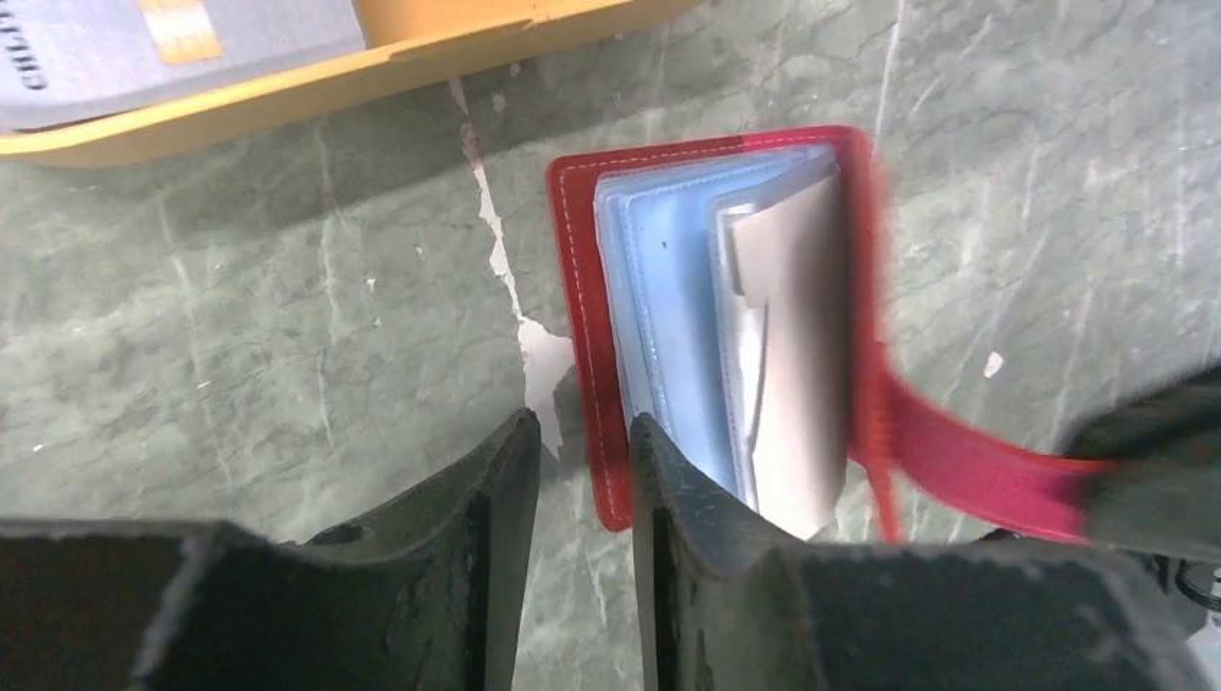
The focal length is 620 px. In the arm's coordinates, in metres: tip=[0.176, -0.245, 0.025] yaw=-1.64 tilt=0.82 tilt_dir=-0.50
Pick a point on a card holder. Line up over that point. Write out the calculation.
Card holder: pixel (677, 287)
Where the gripper would land: (554, 402)
Offset right in the picture: about 0.027 m
Offset up in the picture: about 0.032 m
Picture right, in the arm's axes = (cos(yaw), sin(yaw)) = (cos(-1.64), sin(-1.64)) = (-0.069, -0.998)
Picture up, in the arm's axes = (-sin(yaw), cos(yaw)) = (0.998, -0.069)
Move = offset right * picture right + offset up * picture up = 0.027 * (-0.069, -0.998) + 0.032 * (0.998, -0.069) = (0.030, -0.029) m
New position = tip + move = (0.176, -0.245) + (0.030, -0.029) = (0.206, -0.274) m
Length of the move = sqrt(0.030^2 + (-0.029)^2) = 0.042 m
Lined up before moving (within 0.02 m)? 0.042 >= 0.02, so no
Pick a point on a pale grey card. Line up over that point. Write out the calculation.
Pale grey card: pixel (788, 360)
Where the gripper would land: (554, 402)
Offset right in the picture: about 0.058 m
Offset up in the picture: about 0.012 m
Picture right, in the arm's axes = (cos(yaw), sin(yaw)) = (cos(-1.64), sin(-1.64)) = (-0.069, -0.998)
Picture up, in the arm's axes = (-sin(yaw), cos(yaw)) = (0.998, -0.069)
Move = offset right * picture right + offset up * picture up = 0.058 * (-0.069, -0.998) + 0.012 * (0.998, -0.069) = (0.008, -0.059) m
New position = tip + move = (0.176, -0.245) + (0.008, -0.059) = (0.184, -0.304) m
Length of the move = sqrt(0.008^2 + (-0.059)^2) = 0.060 m
Lined up before moving (within 0.02 m)? 0.060 >= 0.02, so no
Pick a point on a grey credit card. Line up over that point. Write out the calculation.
Grey credit card: pixel (146, 43)
Where the gripper would land: (554, 402)
Offset right in the picture: about -0.078 m
Offset up in the picture: about 0.072 m
Picture right, in the arm's axes = (cos(yaw), sin(yaw)) = (cos(-1.64), sin(-1.64)) = (-0.069, -0.998)
Picture up, in the arm's axes = (-sin(yaw), cos(yaw)) = (0.998, -0.069)
Move = offset right * picture right + offset up * picture up = -0.078 * (-0.069, -0.998) + 0.072 * (0.998, -0.069) = (0.077, 0.073) m
New position = tip + move = (0.176, -0.245) + (0.077, 0.073) = (0.253, -0.172) m
Length of the move = sqrt(0.077^2 + 0.073^2) = 0.106 m
Lined up before moving (within 0.02 m)? 0.106 >= 0.02, so no
